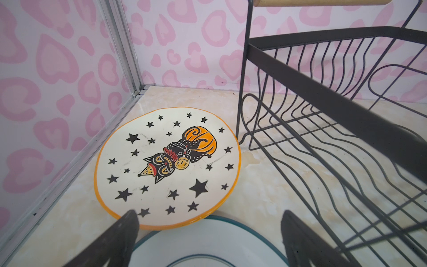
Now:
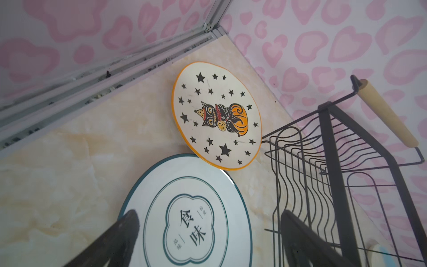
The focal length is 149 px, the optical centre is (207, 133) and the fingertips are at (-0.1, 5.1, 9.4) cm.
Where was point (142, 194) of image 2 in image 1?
out of view
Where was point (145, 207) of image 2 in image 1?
out of view
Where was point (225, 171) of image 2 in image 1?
[210, 216]
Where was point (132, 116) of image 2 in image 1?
[54, 249]
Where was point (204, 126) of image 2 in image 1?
[158, 181]
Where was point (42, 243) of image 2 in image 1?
out of view
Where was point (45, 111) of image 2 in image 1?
out of view
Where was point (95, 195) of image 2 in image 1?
out of view
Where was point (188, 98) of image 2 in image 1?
[124, 169]
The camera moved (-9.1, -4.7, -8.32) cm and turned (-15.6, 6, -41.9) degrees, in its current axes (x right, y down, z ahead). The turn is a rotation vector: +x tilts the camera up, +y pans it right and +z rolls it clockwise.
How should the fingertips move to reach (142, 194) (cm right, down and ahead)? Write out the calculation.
Same point in image 1: out of view, so can't triangulate
Estimated depth ~ 20.1 cm
Right of the camera ~ -8.7 cm
Down from the camera ~ 7.7 cm
Offset = (right, down, depth) - fingertips = (-8.7, 7.7, 20.1) - (-0.1, 5.1, 9.4) = (-8.6, 2.6, 10.7) cm
Would the fingertips close on that exact spot? no
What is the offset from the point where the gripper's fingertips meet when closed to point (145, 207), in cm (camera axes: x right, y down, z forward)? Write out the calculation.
Same point in image 1: out of view, so can't triangulate
Estimated depth ~ 20.0 cm
Right of the camera ~ -8.3 cm
Down from the camera ~ 9.3 cm
Offset = (right, down, depth) - fingertips = (-8.3, 9.3, 20.0) - (-0.1, 5.1, 9.4) = (-8.2, 4.2, 10.6) cm
Would the fingertips close on that exact spot? no
